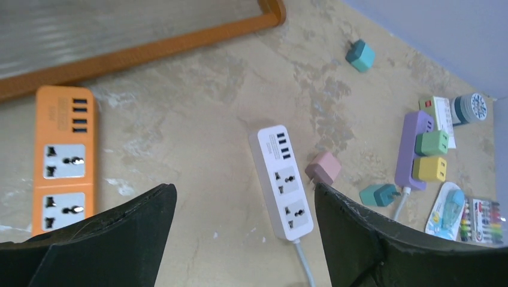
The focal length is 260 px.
Numbering them 1 and 2 from the left in this photo, which gets number 1, the pink plug near column 324, row 169 or the flat marker pack near column 482, row 220?

The pink plug.

Suppose the orange power strip near column 64, row 162 is moved to where the yellow adapter near column 431, row 169 now sits. Which way does it go in the image, right or left?

Right.

Counting the orange power strip near column 64, row 162 and the teal plug near column 379, row 194, how many lie further left in the image than the teal plug near column 379, row 194: none or one?

One.

Turning the photo upside down by spinning it 180 degrees, on which side would the green adapter near column 432, row 144 appear, right or left?

Left.

In image terms, which way, left or right, should the gripper shift to go from the purple power strip near column 410, row 150 over to the pink plug near column 324, row 169?

Left.

If a level laser beam moves upward across the image from its bottom, which of the orange power strip near column 64, row 162 or the white card near column 443, row 114 does it cross first?

The orange power strip.

